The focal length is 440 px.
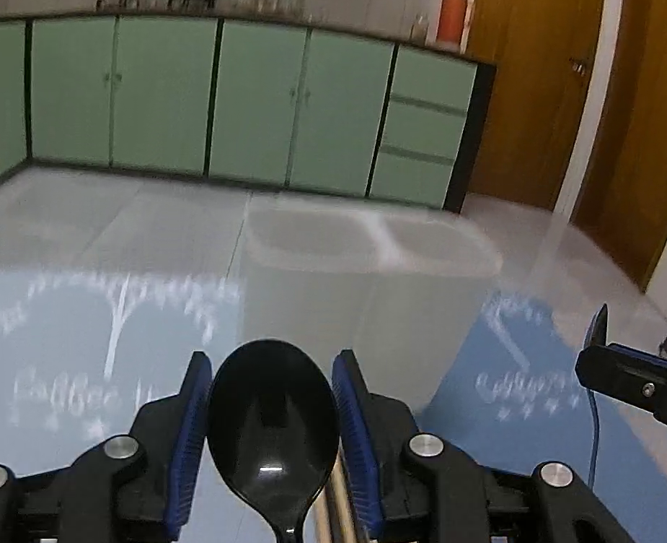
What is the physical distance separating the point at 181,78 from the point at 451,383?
1764 mm

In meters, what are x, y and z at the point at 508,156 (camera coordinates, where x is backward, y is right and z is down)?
(-2.501, 1.091, -0.682)

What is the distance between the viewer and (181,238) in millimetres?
1480

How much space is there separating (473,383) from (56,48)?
6.852 feet

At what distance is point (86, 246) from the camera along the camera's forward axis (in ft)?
4.30

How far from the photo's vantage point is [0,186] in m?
1.55

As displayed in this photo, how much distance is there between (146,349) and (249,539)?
0.16 metres

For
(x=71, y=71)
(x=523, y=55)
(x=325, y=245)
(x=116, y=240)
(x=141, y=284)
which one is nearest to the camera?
(x=325, y=245)

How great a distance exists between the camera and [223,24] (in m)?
1.56

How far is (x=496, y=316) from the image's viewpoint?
43.1cm

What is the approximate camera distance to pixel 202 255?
1416 mm

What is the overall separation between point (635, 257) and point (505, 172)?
0.97 m

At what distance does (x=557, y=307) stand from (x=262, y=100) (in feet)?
4.81

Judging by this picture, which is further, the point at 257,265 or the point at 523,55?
the point at 523,55

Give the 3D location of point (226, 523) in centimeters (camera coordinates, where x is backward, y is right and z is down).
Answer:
(-20.2, -5.2, 13.4)

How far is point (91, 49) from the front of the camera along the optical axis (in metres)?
1.55

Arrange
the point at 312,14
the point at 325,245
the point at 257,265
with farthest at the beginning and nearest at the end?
the point at 312,14 → the point at 325,245 → the point at 257,265

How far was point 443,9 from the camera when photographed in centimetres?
173.5

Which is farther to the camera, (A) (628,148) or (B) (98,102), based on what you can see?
(A) (628,148)

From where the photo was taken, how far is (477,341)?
1.278 feet

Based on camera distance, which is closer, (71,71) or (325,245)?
(325,245)

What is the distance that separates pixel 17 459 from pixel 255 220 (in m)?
0.20

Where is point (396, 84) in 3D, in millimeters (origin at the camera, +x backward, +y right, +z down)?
(-1741, 286, -778)
